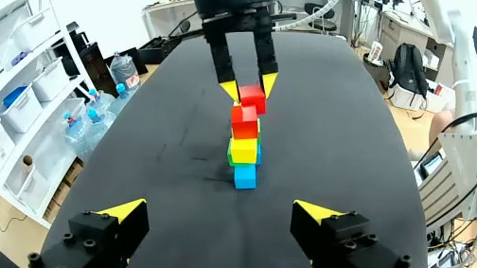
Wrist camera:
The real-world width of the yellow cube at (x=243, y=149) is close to 3.1 centimeters.
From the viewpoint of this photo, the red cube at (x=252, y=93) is 24.9 centimeters away.
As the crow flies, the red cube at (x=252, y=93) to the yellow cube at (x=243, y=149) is 7.2 centimeters.
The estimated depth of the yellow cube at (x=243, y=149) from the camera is 24.0 centimeters.
